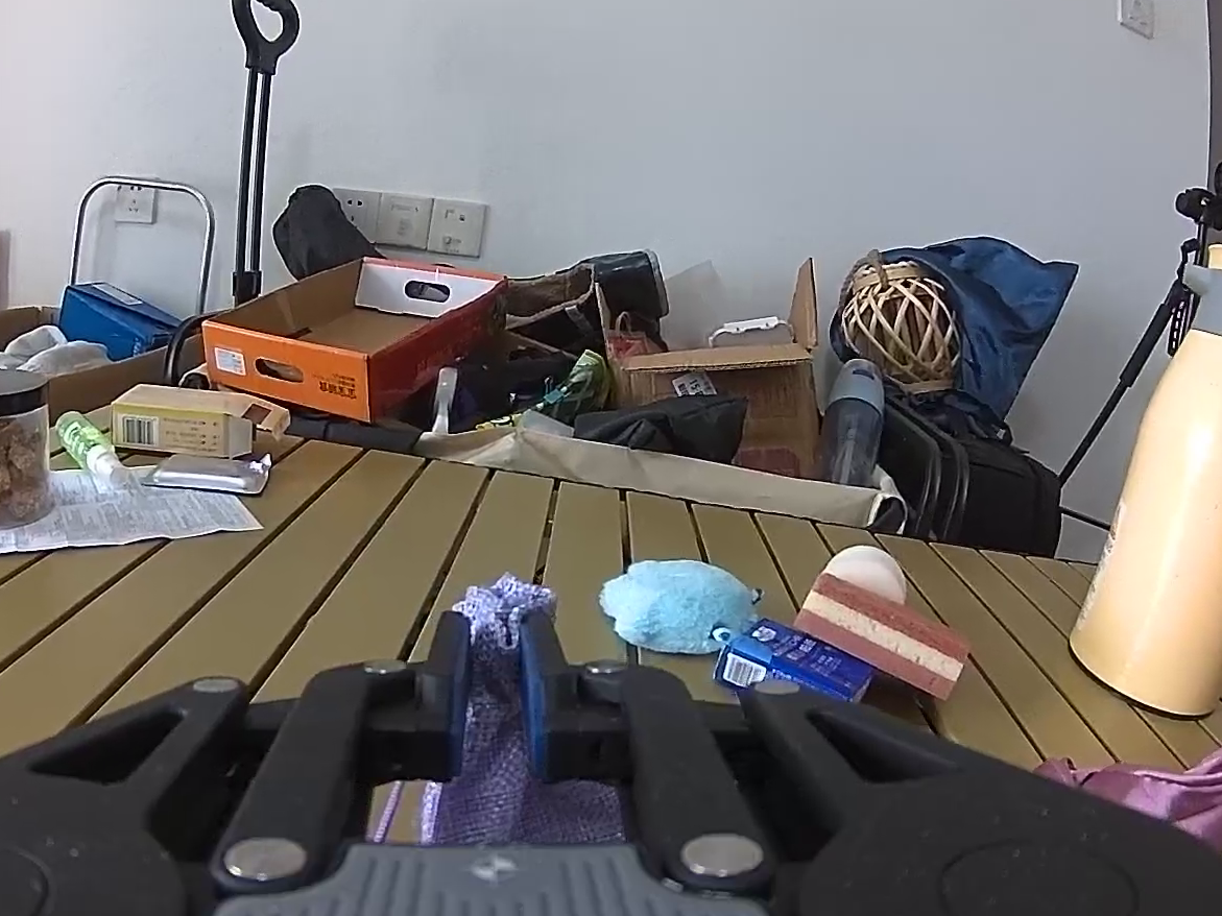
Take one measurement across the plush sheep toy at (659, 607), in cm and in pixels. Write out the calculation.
Real size ≈ 8.8 cm
Endpoints: (600, 607), (752, 607)
Apparent size = 752 - 600 = 152 px
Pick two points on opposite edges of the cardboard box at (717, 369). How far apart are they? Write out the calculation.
Real size ≈ 22.7 cm
Endpoints: (615, 372), (812, 368)
Apparent size = sqrt((812 - 615)^2 + (372 - 368)^2) = 197 px
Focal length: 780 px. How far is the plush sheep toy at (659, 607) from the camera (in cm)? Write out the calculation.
Distance = focal length * real size / apparent size = 780 * 8.8 / 152 = 45.2 cm
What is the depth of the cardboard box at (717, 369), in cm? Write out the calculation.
Distance = focal length * real size / apparent size = 780 * 22.7 / 197 = 89.9 cm
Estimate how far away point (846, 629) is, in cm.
38.5
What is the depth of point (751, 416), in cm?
83.1
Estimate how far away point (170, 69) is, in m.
1.192
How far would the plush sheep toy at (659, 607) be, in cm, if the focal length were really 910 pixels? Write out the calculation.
Distance = focal length * real size / apparent size = 910 * 8.8 / 152 = 52.7 cm
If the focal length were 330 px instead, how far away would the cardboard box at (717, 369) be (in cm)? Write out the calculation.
Distance = focal length * real size / apparent size = 330 * 22.7 / 197 = 38.0 cm
